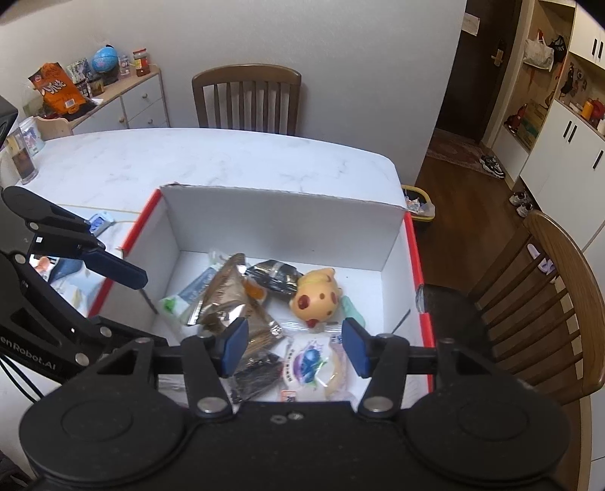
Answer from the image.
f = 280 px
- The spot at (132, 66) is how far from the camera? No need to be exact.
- ~949 mm
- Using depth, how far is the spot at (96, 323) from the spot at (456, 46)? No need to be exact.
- ~1289 mm
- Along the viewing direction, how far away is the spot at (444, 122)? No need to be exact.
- ~2298 mm
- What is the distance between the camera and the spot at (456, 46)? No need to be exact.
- ~730 mm
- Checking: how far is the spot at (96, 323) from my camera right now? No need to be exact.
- ~114 mm
